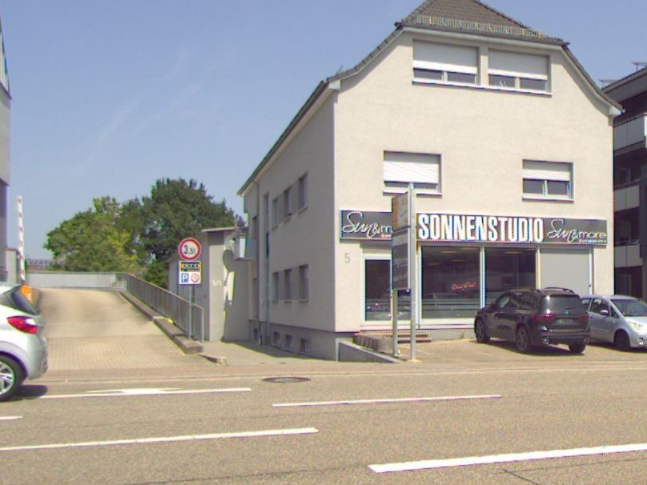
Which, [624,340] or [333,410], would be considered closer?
[333,410]

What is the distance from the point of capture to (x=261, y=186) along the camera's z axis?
3995 centimetres

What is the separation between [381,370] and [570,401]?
4.12m

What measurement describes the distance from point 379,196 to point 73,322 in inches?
594

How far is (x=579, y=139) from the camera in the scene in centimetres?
2636

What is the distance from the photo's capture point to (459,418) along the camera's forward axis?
8370 mm

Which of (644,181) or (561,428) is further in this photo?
(644,181)

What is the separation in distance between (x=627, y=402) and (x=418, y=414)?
9.51ft

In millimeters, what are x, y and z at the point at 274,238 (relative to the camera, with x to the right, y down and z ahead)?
(-2026, -174, 35626)

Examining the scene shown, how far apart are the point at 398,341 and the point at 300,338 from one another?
9.24 meters

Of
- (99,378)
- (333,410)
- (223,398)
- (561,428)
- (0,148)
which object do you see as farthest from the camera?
(0,148)

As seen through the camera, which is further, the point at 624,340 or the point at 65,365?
the point at 624,340

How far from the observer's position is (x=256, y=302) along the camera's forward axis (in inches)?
1638

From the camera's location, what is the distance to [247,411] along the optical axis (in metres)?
8.81

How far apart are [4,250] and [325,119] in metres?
12.5

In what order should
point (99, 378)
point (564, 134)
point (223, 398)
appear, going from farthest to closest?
point (564, 134), point (99, 378), point (223, 398)

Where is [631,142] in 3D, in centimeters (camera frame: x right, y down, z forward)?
(1514, -479, 3732)

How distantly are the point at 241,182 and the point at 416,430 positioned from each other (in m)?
39.7

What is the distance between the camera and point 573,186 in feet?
86.1

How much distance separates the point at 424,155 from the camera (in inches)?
998

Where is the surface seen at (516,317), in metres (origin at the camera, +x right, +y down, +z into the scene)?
(5.25, 1.94, 20.79)

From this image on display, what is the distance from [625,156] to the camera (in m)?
40.7

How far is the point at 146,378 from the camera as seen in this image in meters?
12.2
